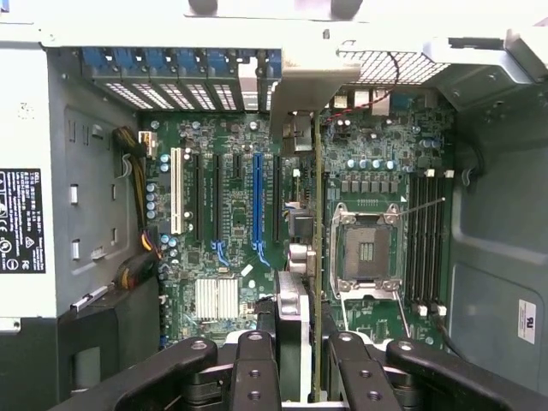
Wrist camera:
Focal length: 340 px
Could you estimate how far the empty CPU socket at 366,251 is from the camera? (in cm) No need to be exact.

36 cm

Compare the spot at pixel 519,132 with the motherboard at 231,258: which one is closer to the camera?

the spot at pixel 519,132

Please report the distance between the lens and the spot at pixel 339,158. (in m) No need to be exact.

0.35 m

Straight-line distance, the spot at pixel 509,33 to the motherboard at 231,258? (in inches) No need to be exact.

11 in

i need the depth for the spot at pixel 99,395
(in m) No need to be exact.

0.08 m

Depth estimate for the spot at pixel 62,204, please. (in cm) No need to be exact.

22 cm

